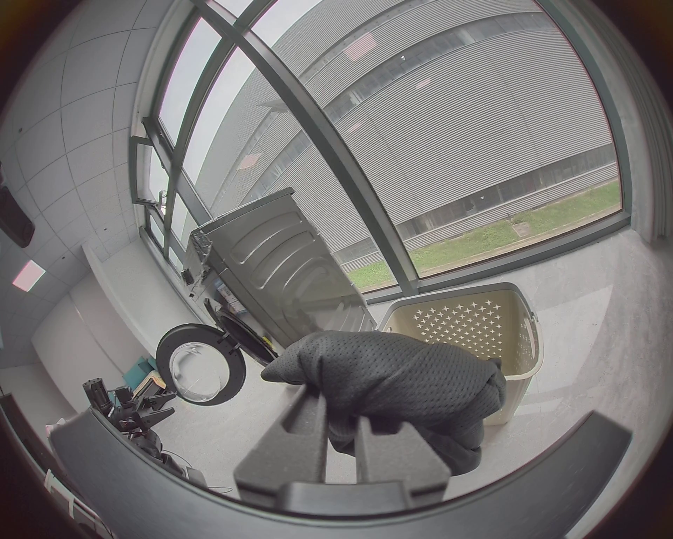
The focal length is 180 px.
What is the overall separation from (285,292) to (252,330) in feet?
0.536

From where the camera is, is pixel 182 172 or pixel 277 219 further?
pixel 182 172

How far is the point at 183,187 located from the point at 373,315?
2.109 m

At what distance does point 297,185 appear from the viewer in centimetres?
100.5

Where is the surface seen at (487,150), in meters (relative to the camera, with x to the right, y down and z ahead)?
(0.655, -0.518, 0.559)

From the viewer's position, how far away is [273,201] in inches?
21.83

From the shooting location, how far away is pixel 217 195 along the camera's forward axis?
1.372 m

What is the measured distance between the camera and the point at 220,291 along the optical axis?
0.431 m

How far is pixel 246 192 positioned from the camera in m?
1.211

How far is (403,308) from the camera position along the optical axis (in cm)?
53.0

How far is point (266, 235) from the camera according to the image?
50.7 cm

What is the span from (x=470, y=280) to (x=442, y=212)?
0.393 m

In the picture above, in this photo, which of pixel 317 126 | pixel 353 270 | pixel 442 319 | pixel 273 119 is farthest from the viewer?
pixel 353 270

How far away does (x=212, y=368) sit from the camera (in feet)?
2.226

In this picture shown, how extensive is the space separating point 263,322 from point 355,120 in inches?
36.68

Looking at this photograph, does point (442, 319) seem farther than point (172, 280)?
No

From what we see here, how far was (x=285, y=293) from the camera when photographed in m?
0.506

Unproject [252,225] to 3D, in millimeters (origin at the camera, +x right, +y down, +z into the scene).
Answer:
(-238, -121, 477)

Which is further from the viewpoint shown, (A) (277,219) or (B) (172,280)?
(B) (172,280)

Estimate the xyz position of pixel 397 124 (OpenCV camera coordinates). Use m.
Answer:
(0.272, -0.650, 0.664)

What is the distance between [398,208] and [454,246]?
36.6cm

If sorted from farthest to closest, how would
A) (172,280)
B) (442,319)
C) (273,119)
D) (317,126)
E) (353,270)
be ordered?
1. (172,280)
2. (353,270)
3. (273,119)
4. (317,126)
5. (442,319)

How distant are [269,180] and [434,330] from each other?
1208 millimetres
